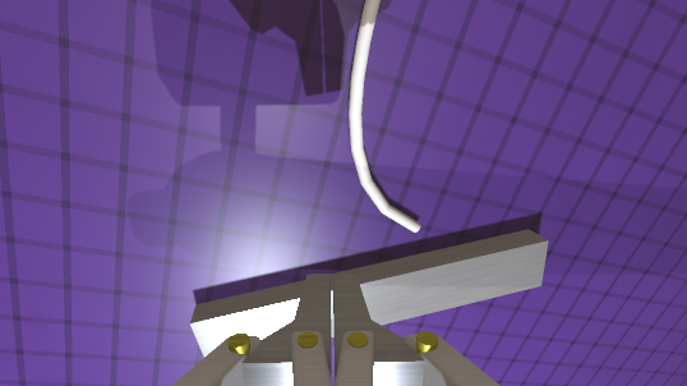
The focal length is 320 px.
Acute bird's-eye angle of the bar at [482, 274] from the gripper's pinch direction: 8°
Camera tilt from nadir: 22°
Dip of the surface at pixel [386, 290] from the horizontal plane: 0°
